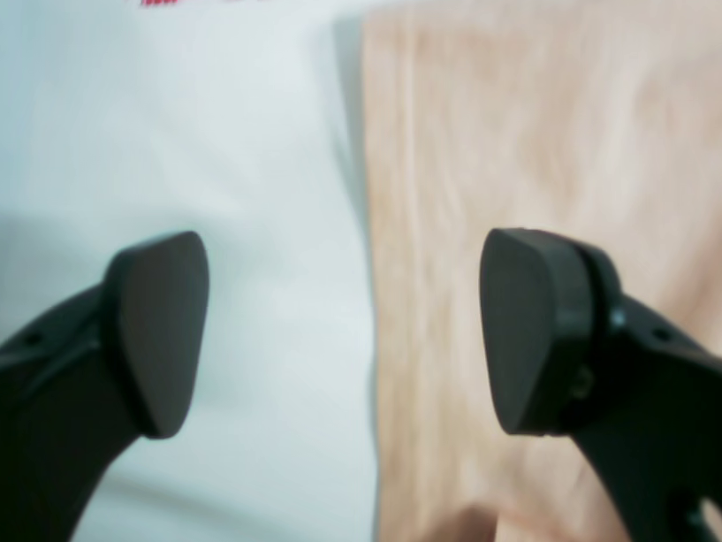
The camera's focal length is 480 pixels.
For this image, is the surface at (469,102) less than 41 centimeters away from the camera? yes
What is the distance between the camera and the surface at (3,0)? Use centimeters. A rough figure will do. 29 centimeters
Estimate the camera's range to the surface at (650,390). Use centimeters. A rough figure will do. 7 centimeters
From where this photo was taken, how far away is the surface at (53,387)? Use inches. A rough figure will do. 3 inches
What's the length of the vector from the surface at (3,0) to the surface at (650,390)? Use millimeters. 386 millimeters
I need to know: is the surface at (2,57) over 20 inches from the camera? no
